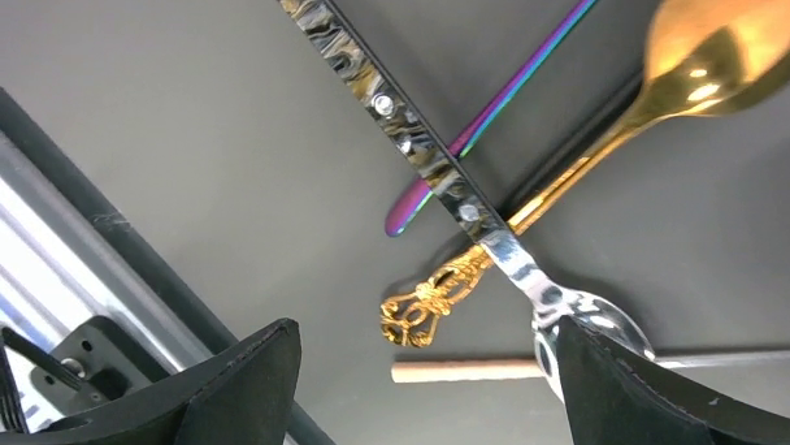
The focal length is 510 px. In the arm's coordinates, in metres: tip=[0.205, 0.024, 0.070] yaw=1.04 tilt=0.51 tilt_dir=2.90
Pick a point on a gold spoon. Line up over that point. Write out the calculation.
Gold spoon: at (743, 22)
Spot straight below the gripper: (448, 262)
Offset right in the image ≈ 0.086 m
Offset up in the image ≈ 0.082 m
Image right, in the arm's axes = (cos(yaw), sin(yaw)) = (cos(1.04), sin(1.04)) = (0.506, 0.862)
Image up, in the arm's axes = (-sin(yaw), cos(yaw)) = (-0.862, 0.506)
Move = offset right × image right + offset up × image up = 0.086 × (0.506, 0.862) + 0.082 × (-0.862, 0.506) = (-0.027, 0.116) m
Target = tip + move = (0.205, 0.024) + (-0.027, 0.116) = (0.178, 0.140) m
Distance to move = √((-0.027)² + 0.116²) = 0.119 m
Lined up already (within 0.02 m)? 0.119 ≥ 0.02, so no
